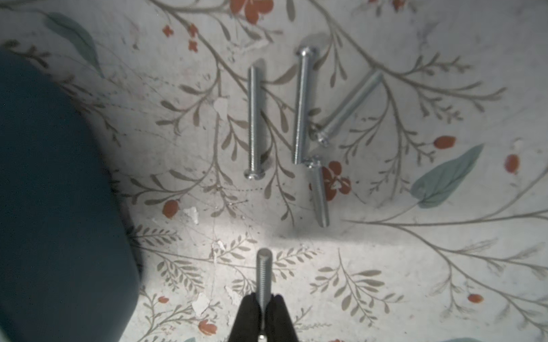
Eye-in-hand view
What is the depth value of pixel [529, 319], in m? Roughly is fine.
It's roughly 0.13 meters from the lens.
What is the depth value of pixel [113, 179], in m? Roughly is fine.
It's roughly 0.11 meters from the lens.
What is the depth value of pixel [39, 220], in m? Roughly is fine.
It's roughly 0.07 meters from the lens.
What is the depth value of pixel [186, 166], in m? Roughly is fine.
It's roughly 0.11 meters from the lens.
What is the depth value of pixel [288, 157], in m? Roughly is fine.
It's roughly 0.10 meters from the lens.
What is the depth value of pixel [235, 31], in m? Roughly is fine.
It's roughly 0.09 meters from the lens.
